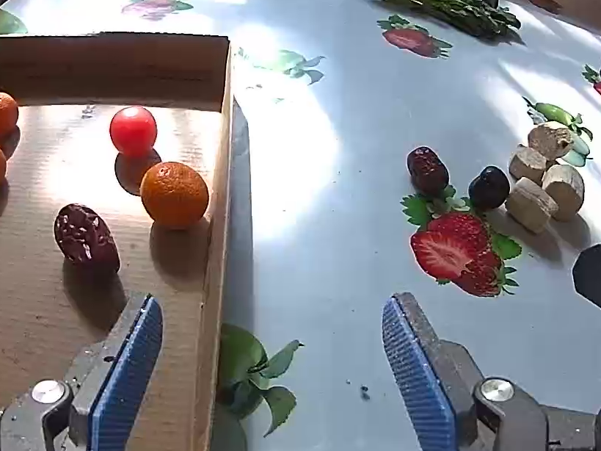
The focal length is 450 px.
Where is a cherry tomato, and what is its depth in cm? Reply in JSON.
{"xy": [134, 126], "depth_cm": 25.3}
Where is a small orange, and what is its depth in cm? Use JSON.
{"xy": [175, 195], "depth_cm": 21.6}
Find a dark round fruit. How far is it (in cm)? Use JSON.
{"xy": [85, 242], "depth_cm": 19.5}
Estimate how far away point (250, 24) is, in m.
0.411
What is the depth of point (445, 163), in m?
0.295
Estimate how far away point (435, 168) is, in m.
0.264
